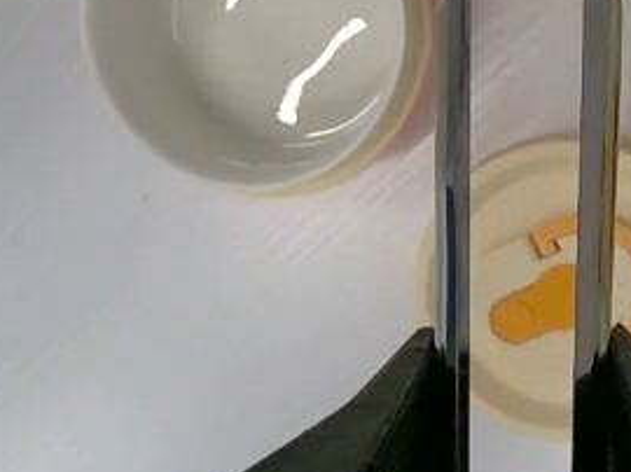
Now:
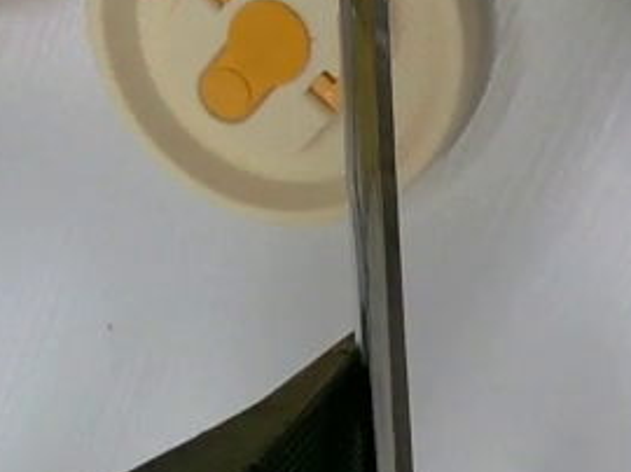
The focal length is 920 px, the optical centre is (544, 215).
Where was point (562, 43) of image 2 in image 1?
out of view
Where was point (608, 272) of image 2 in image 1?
out of view
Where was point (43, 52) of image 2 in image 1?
[355, 226]
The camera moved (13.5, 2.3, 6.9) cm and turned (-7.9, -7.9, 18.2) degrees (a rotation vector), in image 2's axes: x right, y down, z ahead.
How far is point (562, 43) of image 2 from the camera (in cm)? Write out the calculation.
In image 1: out of view, so can't triangulate
Depth by eye ≈ 27.0 cm
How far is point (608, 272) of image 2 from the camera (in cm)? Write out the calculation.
In image 1: out of view, so can't triangulate
Depth by eye ≈ 29.4 cm
